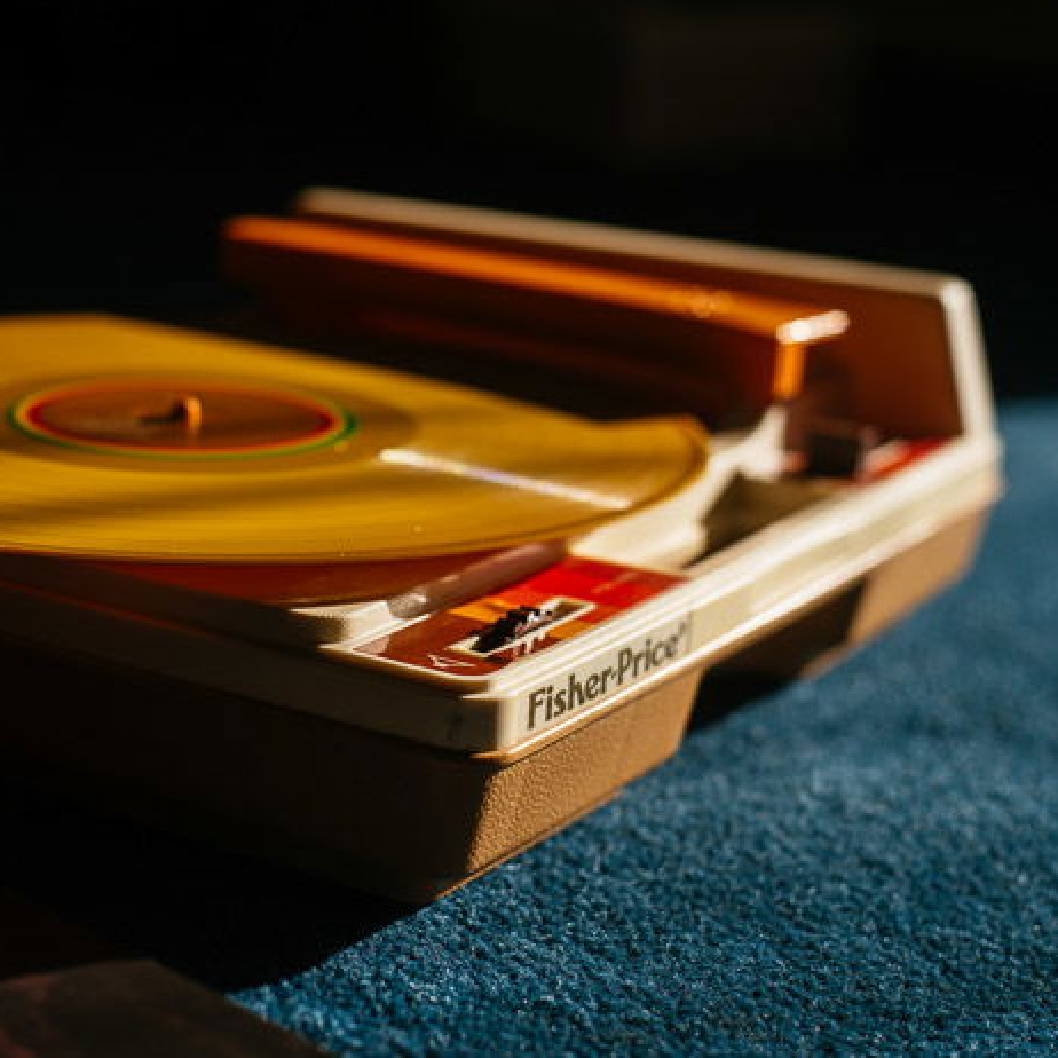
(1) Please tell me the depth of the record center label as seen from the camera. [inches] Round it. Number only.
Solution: 34
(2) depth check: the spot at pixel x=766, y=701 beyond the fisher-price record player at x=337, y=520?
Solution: yes
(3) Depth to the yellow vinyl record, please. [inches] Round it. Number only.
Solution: 34
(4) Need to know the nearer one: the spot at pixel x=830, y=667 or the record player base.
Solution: record player base
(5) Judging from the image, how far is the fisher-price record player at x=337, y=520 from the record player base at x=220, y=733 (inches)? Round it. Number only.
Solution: 3
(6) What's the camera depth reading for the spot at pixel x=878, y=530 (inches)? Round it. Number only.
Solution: 35
